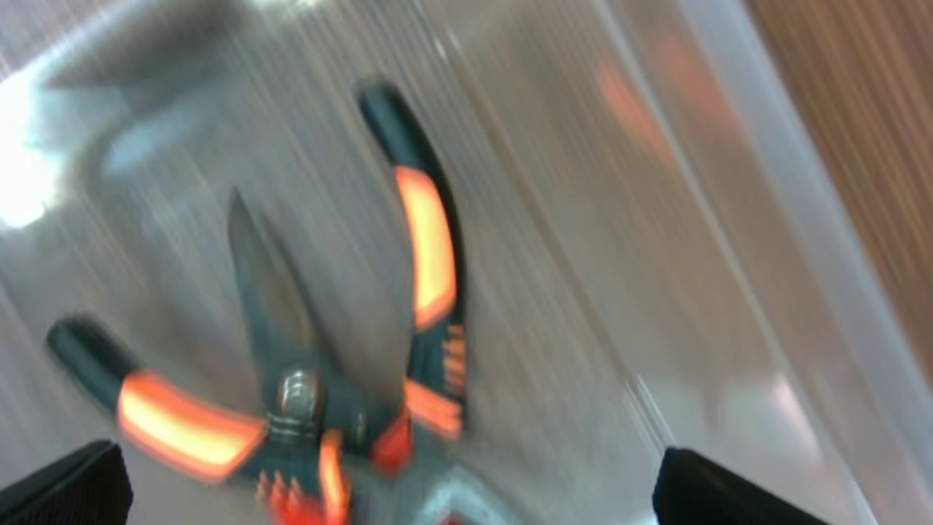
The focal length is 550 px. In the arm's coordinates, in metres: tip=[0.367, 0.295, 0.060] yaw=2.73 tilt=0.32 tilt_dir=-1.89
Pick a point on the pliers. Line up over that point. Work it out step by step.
Pliers: pixel (331, 433)
Going straight down, the gripper lands at: (397, 381)
Error right in the picture ≈ -0.019 m
Error up in the picture ≈ -0.017 m
Picture right, in the arm's axes = (cos(yaw), sin(yaw)) = (cos(2.73), sin(2.73)) = (-0.916, 0.400)
Picture up, in the arm's axes = (-sin(yaw), cos(yaw)) = (-0.400, -0.916)
Move = error right × picture right + error up × picture up = -0.019 × (-0.916, 0.400) + (-0.017) × (-0.400, -0.916) = (0.024, 0.008) m
Goal = tip + move = (0.367, 0.295) + (0.024, 0.008) = (0.391, 0.303) m
Distance to move = √(0.024² + 0.008²) = 0.025 m
Lined up before the move (within 0.02 m)? 0.025 ≥ 0.02, so no
